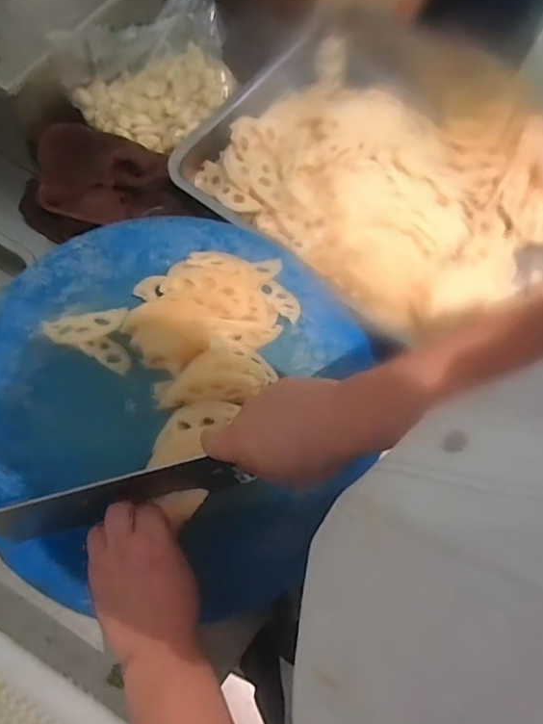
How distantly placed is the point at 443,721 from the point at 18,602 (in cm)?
45.1

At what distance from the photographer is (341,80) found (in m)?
0.898

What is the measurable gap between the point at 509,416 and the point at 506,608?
9.6cm

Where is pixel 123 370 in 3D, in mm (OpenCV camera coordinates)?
(-154, 10, 562)

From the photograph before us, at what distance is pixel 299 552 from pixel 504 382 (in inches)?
10.40

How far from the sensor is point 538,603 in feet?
0.712

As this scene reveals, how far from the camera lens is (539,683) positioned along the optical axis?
7.63 inches

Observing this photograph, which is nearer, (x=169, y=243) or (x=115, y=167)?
(x=169, y=243)

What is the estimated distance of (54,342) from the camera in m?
0.562

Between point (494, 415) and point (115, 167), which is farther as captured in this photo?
point (115, 167)

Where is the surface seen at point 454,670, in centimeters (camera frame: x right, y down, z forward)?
(7.2, 12.4, 22.4)

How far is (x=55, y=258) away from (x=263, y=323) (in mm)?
241

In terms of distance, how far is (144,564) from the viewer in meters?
0.391

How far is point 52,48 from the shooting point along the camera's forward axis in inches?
24.58

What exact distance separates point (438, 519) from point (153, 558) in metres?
0.217

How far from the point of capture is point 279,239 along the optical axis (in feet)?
2.246

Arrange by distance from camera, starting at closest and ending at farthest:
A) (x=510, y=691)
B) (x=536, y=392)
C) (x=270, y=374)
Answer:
(x=510, y=691) < (x=536, y=392) < (x=270, y=374)

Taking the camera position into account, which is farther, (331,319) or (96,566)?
(331,319)

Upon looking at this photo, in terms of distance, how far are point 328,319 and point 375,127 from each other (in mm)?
497

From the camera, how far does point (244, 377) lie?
532 millimetres

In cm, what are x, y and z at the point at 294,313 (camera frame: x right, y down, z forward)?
(2.1, -4.8, 59.9)

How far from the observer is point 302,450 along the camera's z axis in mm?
411

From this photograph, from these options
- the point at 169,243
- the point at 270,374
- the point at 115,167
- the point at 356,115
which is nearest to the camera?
the point at 270,374
